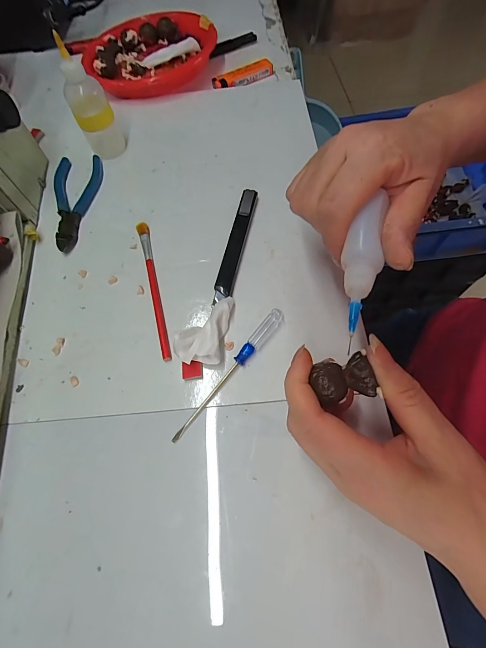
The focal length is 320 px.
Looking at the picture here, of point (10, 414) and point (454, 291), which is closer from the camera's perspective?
point (10, 414)

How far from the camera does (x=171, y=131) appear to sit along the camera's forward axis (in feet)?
1.221

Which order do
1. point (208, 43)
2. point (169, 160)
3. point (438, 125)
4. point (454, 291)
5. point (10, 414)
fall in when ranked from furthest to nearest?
1. point (454, 291)
2. point (208, 43)
3. point (169, 160)
4. point (10, 414)
5. point (438, 125)

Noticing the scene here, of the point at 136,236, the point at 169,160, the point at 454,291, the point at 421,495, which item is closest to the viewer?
the point at 421,495

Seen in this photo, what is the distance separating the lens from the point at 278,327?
26.5 cm

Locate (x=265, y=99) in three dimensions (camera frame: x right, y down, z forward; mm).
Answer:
(28, -273, 391)

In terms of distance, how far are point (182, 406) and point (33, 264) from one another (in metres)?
0.205

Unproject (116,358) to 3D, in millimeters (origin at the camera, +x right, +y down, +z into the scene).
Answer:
(-103, 29, 264)

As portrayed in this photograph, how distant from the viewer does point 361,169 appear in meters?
0.179

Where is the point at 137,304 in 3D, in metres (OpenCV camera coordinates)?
(-0.093, -0.017, 0.283)

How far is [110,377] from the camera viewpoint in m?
0.257

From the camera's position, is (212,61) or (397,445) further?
(212,61)

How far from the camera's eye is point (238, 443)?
0.758 feet

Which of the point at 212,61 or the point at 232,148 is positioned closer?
the point at 232,148

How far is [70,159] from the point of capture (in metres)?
0.366

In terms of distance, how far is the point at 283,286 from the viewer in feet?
0.926

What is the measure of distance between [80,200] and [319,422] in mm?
329

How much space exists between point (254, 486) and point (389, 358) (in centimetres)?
12.4

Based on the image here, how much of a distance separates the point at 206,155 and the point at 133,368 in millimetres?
248

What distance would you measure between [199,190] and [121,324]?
0.535 feet

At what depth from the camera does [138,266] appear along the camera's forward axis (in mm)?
299

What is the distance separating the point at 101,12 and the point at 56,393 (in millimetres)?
602

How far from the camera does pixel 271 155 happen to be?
35.3cm
